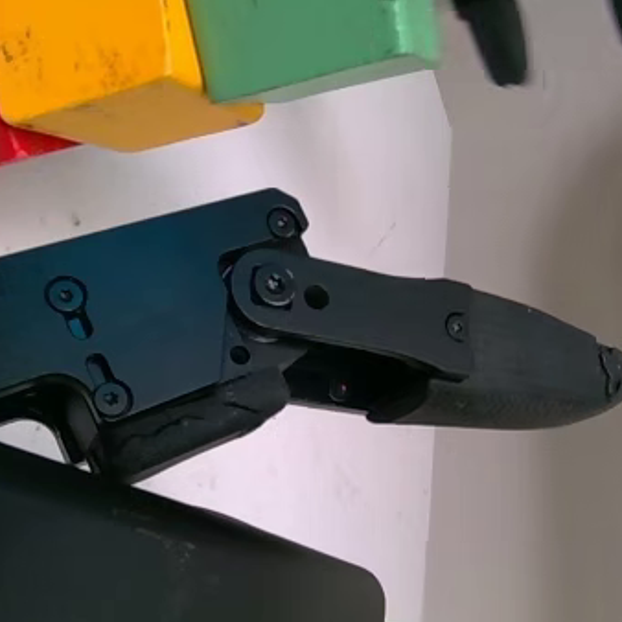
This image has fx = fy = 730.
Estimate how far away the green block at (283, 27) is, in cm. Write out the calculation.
True size ≈ 5.6 cm
Edges: (194, 27), (437, 27)
Apparent size = 437 - 194 = 243 px
Depth = focal length * true size / apparent size = 730 * 5.6 / 243 = 16.8 cm
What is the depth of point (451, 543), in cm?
86.0
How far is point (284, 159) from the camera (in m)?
0.462
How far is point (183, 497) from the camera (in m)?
0.335
